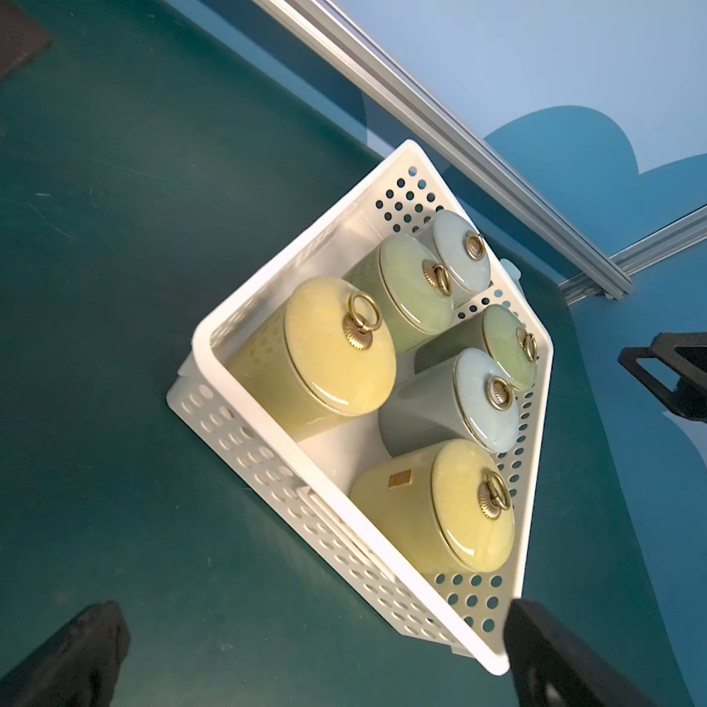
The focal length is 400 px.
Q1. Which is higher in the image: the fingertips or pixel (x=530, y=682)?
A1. The fingertips

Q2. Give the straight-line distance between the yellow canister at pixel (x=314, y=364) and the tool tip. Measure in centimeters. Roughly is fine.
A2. 12 centimeters

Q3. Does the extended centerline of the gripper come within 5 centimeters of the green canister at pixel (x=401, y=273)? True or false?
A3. False

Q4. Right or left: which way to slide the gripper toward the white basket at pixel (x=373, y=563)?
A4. Right

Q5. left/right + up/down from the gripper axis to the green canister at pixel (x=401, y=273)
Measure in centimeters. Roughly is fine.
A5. 6 centimeters right, then 3 centimeters up

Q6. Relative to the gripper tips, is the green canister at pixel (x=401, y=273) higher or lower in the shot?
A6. Higher

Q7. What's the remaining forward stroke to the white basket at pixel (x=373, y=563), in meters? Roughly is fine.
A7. 0.09 meters

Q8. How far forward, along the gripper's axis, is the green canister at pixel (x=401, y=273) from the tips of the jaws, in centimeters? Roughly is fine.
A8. 22 centimeters

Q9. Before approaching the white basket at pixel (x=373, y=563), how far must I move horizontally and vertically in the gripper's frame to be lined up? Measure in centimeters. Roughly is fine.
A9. 3 centimeters right, then 9 centimeters down

